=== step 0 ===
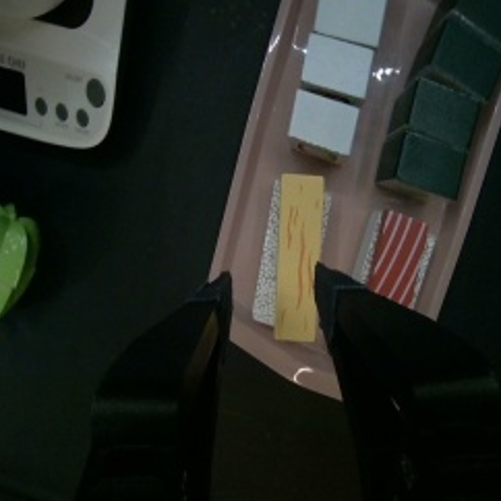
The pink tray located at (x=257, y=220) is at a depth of 22.9 cm.
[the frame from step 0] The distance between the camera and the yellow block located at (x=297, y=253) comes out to 19.8 cm.
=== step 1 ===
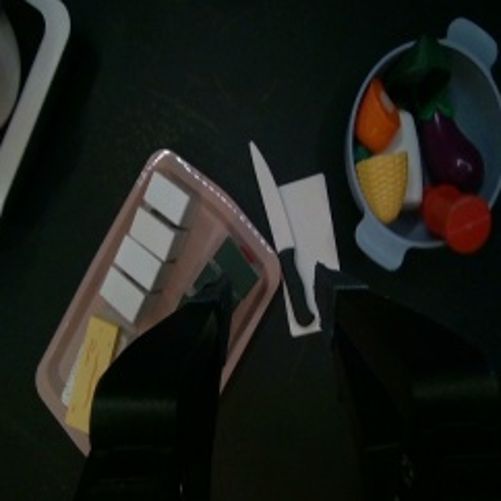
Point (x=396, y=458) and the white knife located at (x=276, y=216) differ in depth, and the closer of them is point (x=396, y=458).
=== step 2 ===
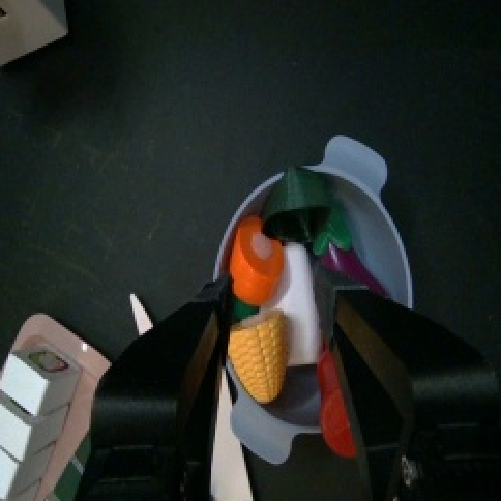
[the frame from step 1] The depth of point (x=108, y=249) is 30.5 cm.
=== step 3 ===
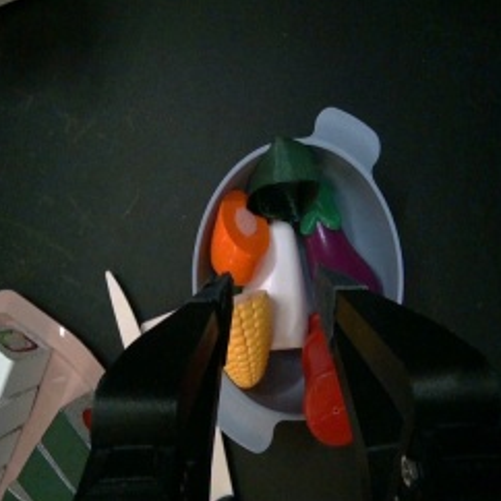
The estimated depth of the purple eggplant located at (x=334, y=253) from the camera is 19.7 cm.
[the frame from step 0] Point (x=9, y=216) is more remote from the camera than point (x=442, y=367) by 14.9 cm.
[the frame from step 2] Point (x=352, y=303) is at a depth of 10.5 cm.
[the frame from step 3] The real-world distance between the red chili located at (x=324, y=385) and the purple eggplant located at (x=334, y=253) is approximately 6.7 cm.
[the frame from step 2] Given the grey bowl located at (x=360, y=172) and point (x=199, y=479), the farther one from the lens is the grey bowl located at (x=360, y=172).
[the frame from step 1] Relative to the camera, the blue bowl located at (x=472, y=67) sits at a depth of 24.2 cm.
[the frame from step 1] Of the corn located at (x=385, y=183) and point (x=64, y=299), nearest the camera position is the corn located at (x=385, y=183).
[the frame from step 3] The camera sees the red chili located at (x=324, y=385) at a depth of 15.0 cm.
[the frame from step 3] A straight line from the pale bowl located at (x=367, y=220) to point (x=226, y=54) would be 14.2 cm long.
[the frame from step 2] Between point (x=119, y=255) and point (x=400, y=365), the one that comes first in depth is point (x=400, y=365).
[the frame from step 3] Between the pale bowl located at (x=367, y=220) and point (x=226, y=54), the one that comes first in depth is the pale bowl located at (x=367, y=220).
